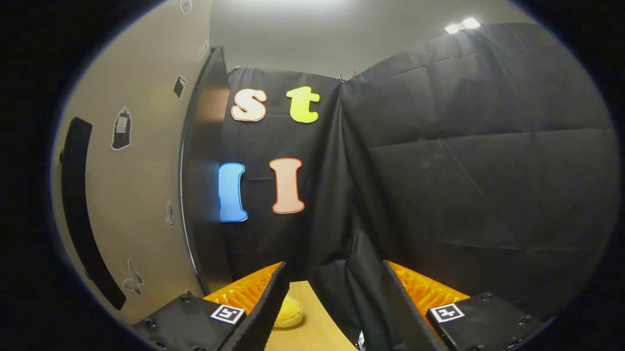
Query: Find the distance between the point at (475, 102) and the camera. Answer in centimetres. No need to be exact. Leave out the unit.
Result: 36
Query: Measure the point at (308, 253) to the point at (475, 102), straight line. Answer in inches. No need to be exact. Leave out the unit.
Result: 37
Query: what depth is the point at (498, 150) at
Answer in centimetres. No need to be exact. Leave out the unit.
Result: 31
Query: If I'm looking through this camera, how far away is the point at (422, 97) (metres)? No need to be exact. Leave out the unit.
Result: 0.52
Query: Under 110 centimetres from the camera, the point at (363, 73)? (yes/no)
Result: Yes.
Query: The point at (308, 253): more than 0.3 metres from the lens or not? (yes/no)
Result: Yes.
